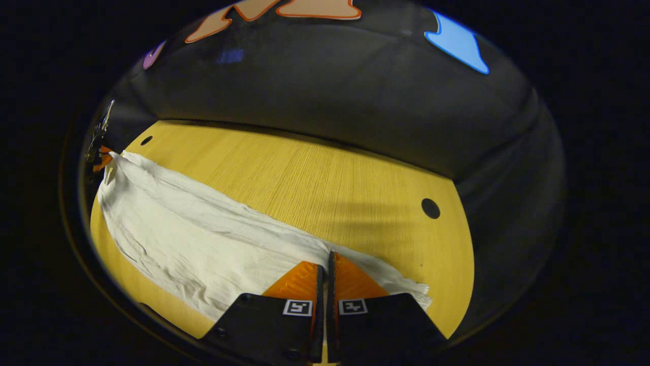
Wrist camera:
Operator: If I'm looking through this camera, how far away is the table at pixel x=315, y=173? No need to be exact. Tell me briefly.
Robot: Maybe 298 mm.
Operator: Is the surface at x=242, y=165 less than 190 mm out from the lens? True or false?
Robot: False
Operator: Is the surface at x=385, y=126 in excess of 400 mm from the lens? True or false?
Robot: False
